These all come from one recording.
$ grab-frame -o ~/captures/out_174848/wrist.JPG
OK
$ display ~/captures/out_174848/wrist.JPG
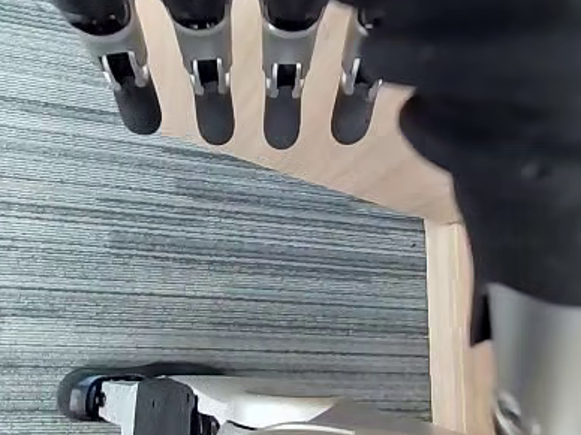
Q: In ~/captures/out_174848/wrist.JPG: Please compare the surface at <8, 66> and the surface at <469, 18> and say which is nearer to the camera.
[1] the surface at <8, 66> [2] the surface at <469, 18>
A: 2
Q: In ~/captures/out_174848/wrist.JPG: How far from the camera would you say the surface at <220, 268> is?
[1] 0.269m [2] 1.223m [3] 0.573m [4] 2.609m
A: 3
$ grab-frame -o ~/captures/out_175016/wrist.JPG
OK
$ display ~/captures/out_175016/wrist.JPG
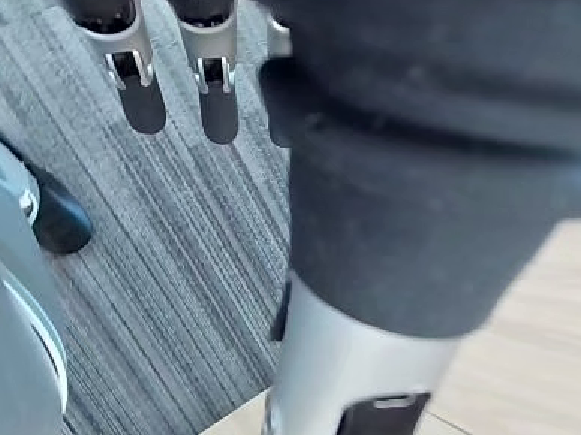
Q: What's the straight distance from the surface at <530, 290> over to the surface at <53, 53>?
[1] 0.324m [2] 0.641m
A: 2
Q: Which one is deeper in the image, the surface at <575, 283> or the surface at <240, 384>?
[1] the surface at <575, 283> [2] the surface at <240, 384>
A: 2
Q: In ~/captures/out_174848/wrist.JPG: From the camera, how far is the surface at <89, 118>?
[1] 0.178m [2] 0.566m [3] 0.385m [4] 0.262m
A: 2
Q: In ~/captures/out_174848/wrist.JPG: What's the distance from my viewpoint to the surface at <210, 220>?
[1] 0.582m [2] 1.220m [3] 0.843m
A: 1
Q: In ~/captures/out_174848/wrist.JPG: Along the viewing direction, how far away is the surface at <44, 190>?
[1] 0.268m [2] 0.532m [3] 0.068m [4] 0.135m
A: 2
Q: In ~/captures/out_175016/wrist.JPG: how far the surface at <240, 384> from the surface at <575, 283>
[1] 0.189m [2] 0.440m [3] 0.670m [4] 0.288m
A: 2
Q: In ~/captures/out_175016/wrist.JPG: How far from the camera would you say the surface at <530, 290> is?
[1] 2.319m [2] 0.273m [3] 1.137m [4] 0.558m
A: 4
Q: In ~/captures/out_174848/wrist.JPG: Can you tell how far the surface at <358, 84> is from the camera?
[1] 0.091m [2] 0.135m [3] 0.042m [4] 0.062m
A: 2
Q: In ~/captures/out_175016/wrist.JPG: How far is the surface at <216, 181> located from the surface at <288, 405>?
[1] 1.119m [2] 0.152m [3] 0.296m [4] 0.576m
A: 4
